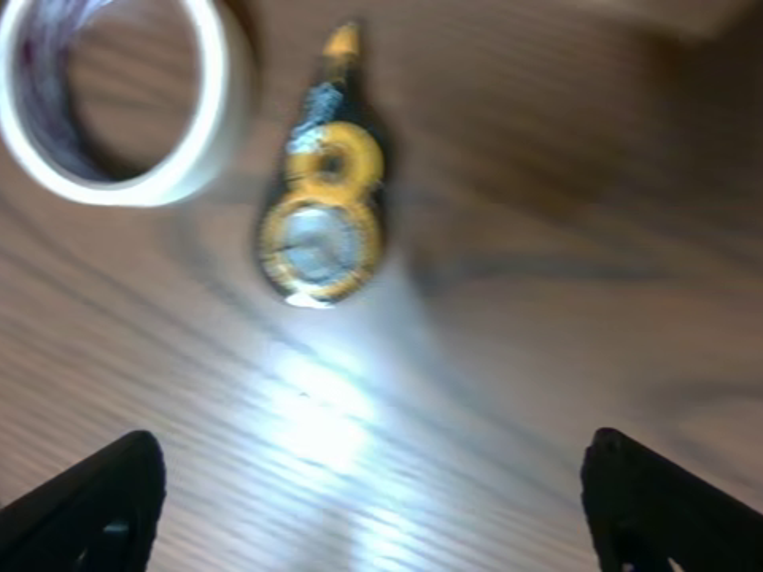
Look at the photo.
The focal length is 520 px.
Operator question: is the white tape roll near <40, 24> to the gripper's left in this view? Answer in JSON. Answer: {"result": true}
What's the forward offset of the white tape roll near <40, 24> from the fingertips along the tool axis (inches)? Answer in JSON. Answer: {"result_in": 5.8}
